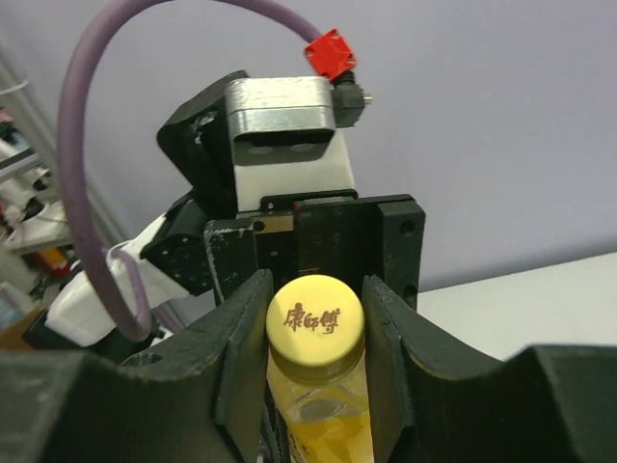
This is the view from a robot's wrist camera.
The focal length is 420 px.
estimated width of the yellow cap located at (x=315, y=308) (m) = 0.027
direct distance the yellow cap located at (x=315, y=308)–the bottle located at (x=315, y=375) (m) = 0.019
